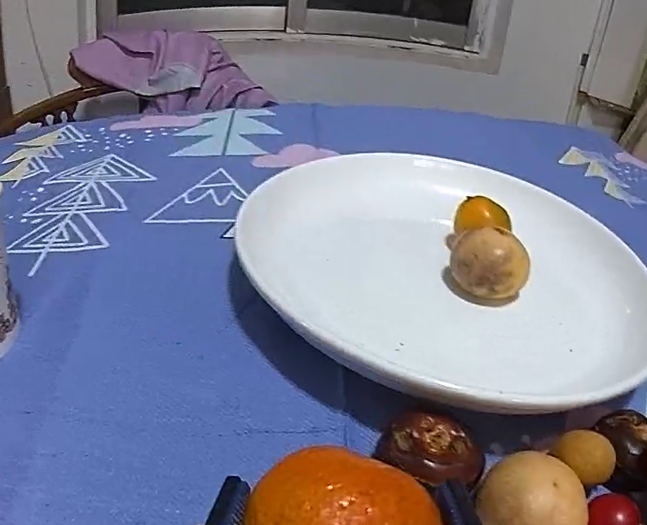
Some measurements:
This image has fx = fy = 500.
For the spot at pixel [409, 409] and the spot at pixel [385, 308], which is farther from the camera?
The spot at pixel [385, 308] is the more distant one.
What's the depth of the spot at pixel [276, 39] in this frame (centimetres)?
About 127.6 cm from the camera.
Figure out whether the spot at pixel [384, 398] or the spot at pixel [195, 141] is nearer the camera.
Pretty sure it's the spot at pixel [384, 398].
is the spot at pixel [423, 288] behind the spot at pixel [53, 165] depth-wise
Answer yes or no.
No.
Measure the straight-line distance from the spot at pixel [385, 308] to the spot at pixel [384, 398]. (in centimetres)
About 6.0 cm apart.
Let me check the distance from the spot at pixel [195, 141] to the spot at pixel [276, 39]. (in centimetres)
About 95.2 cm apart.
